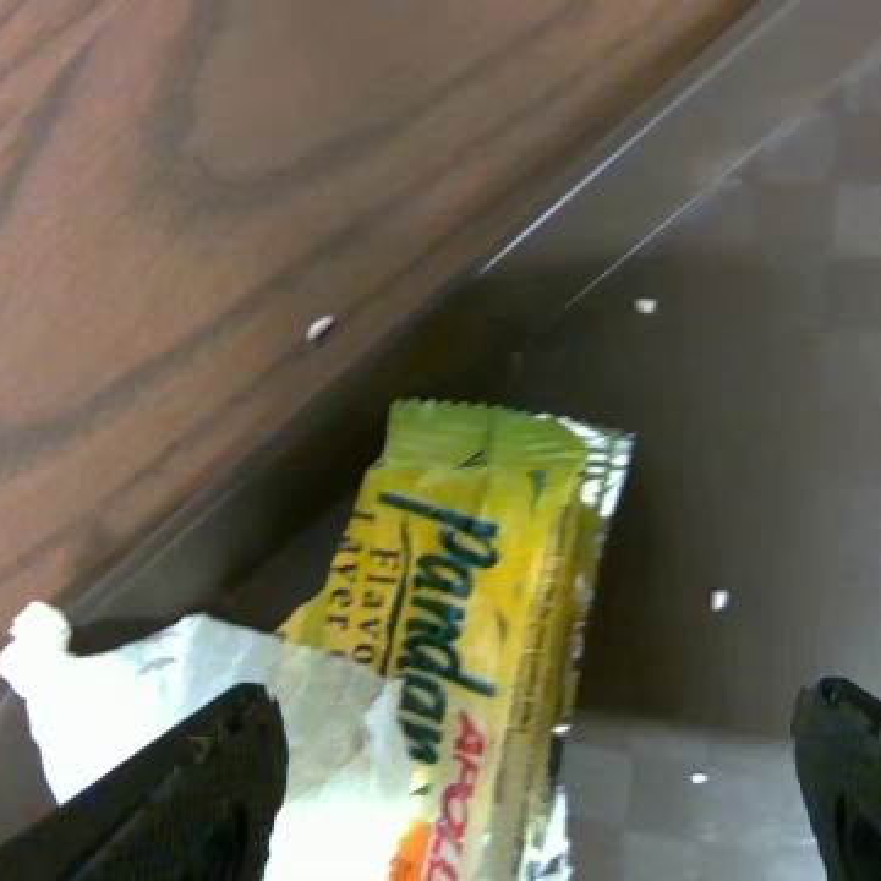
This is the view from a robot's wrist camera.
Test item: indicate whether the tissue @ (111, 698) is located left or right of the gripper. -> Left.
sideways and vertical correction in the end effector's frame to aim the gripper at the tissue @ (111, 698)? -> Left: 6.9 centimeters / down: 2.3 centimeters.
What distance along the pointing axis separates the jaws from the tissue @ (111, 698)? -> 2.8 centimeters.
